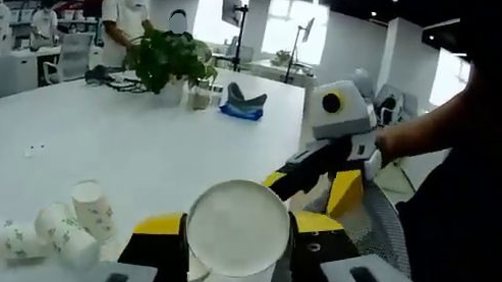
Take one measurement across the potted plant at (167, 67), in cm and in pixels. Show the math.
Physical size ~ 28.3 cm
Endpoints: (147, 89), (195, 39)
Size in the image = sqrt((195 - 147)**2 + (89 - 39)**2) = 69 px
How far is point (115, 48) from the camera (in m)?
1.391
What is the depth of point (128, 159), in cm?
46.8
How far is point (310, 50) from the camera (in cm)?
517.8
